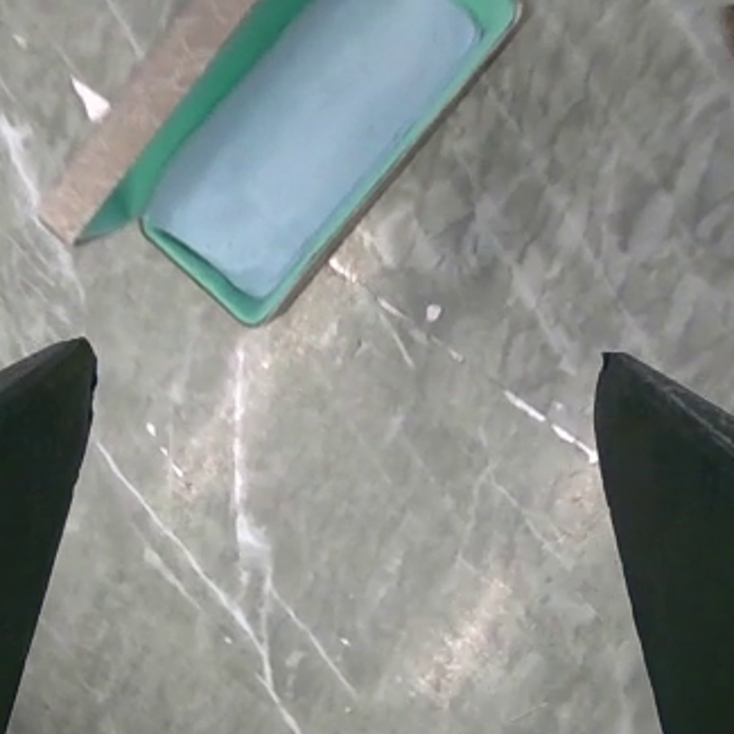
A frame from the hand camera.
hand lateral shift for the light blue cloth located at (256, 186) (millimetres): left: 43
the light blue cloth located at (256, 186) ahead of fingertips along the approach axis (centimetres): 16
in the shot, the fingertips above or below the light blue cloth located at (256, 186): below
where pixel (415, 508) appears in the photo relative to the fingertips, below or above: below
